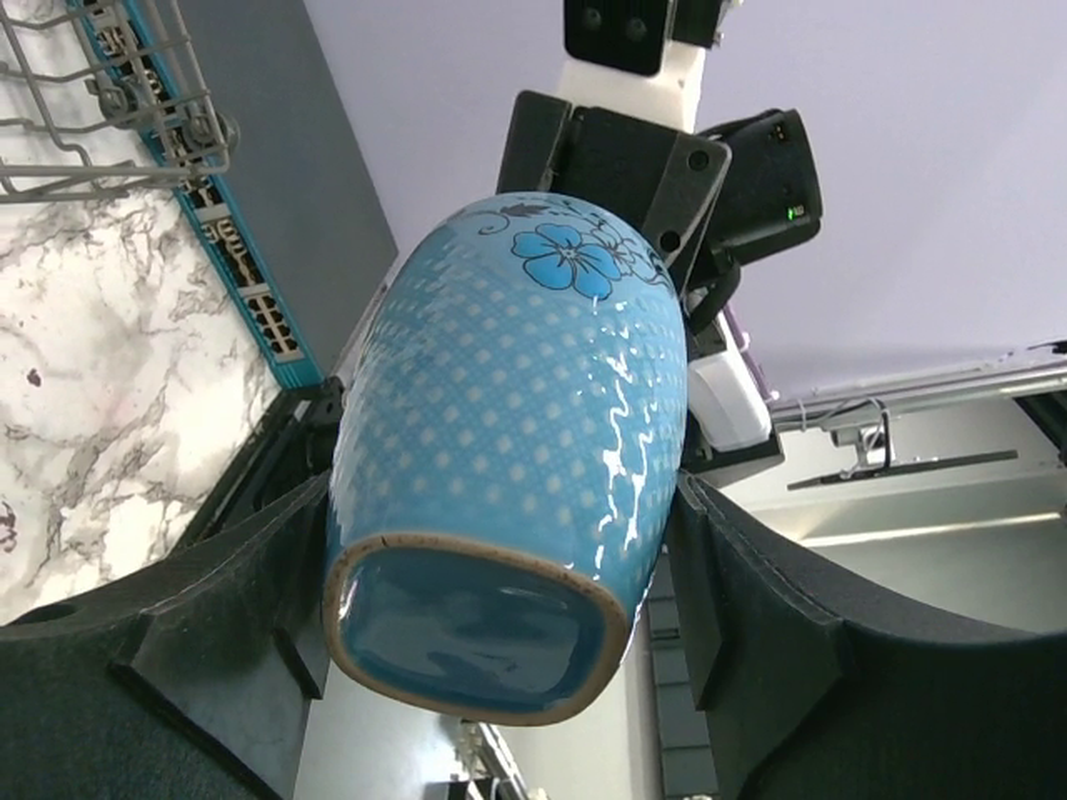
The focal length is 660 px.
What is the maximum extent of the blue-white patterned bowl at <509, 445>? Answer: 114 mm
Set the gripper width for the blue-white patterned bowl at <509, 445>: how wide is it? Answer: 64 mm
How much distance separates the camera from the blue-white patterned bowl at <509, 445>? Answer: 106 mm
